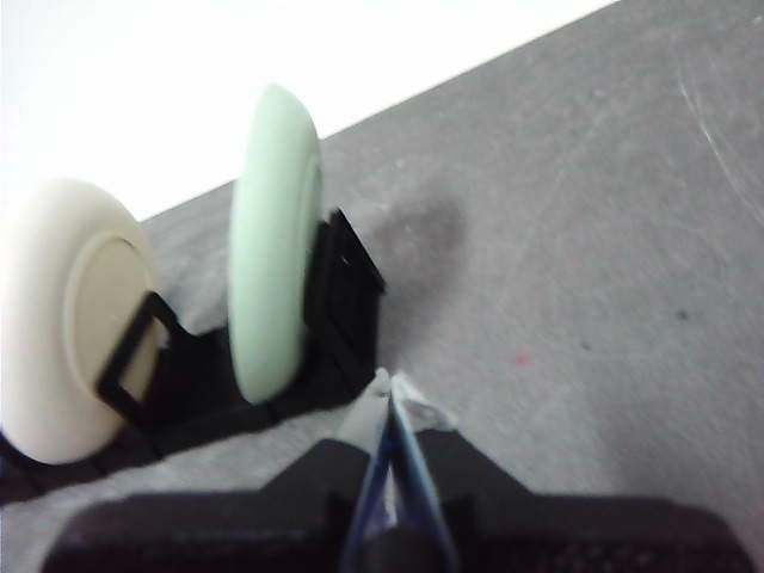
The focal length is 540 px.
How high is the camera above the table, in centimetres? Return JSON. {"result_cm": 24.2}
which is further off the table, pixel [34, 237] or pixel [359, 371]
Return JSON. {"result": "pixel [34, 237]"}
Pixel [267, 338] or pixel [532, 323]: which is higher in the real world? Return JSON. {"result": "pixel [267, 338]"}
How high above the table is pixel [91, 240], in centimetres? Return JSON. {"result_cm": 14.7}
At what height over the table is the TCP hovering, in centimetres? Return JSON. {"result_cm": 14.9}
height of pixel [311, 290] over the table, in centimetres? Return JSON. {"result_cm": 8.5}
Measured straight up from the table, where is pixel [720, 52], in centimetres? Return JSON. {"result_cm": 0.0}
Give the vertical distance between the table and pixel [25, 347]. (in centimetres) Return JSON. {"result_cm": 13.4}
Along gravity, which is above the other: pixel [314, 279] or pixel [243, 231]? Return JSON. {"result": "pixel [243, 231]"}
